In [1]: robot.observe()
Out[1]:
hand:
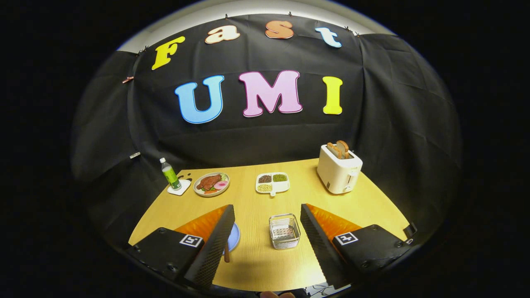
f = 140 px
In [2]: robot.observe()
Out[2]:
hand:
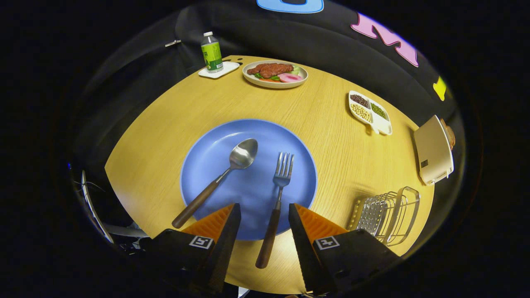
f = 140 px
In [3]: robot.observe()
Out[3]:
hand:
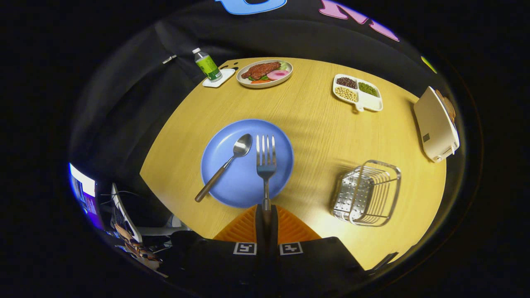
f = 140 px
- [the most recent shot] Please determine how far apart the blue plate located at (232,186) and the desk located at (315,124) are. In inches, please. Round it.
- 9 in
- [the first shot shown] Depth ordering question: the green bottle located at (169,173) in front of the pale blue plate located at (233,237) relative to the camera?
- no
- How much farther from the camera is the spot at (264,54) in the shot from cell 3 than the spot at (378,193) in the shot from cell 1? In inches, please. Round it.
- 3 in
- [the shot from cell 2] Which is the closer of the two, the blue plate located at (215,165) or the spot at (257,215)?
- the spot at (257,215)
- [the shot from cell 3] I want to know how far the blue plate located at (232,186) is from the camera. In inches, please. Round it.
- 10 in
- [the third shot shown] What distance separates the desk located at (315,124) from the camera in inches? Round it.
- 11 in
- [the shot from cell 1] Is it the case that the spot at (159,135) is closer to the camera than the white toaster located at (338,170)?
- no
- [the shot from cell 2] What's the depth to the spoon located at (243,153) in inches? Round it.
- 8 in
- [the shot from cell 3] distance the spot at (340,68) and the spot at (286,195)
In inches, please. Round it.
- 22 in
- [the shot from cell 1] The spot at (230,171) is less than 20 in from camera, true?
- no
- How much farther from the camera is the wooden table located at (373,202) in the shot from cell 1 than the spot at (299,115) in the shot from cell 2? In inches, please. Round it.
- 4 in
